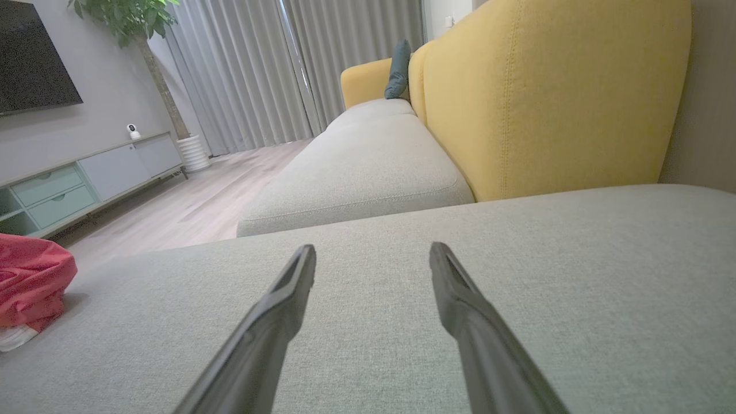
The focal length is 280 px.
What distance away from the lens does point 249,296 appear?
300 mm

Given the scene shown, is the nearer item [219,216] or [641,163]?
[641,163]

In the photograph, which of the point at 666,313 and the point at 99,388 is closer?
the point at 666,313

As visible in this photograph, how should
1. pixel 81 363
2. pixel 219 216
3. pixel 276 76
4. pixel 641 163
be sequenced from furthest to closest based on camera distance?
1. pixel 276 76
2. pixel 219 216
3. pixel 641 163
4. pixel 81 363

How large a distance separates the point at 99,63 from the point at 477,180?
138.61 inches

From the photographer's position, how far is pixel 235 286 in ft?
1.061

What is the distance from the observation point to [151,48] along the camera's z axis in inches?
119.79

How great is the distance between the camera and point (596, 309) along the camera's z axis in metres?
0.208

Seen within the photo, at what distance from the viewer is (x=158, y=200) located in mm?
2386

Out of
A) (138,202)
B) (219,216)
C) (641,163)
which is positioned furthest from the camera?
(138,202)

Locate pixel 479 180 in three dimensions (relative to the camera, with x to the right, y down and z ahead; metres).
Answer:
(0.235, -0.106, 0.600)

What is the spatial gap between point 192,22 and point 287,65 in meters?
1.197

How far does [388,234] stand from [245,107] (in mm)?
3964

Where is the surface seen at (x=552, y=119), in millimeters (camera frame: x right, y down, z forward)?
(295, -177, 447)

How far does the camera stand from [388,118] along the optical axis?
1.398m

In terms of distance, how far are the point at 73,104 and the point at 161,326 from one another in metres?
2.976

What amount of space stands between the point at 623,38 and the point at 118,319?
762 mm

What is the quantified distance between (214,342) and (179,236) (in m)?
1.600

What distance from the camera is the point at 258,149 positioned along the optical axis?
3745 mm

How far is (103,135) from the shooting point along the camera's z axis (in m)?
2.418

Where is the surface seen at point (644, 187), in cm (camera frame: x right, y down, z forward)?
(39.0, -6.0, 38.5)

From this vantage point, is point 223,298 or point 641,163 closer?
point 223,298

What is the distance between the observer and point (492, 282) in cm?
25.1
